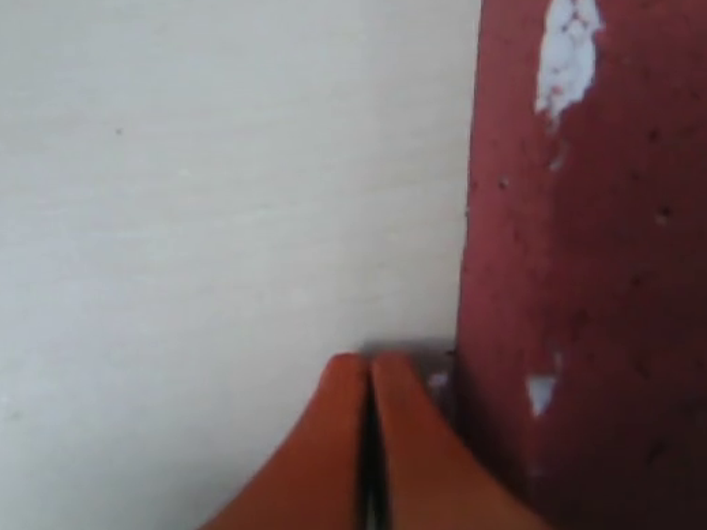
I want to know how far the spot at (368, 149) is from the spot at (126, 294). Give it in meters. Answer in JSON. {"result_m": 0.05}
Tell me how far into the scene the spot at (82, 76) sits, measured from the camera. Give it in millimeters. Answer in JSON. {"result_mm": 126}
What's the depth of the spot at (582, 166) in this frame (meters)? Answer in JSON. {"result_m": 0.09}
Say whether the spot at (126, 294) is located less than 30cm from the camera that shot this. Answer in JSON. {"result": true}
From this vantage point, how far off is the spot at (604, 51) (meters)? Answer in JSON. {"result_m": 0.08}
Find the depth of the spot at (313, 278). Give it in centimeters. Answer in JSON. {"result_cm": 13}
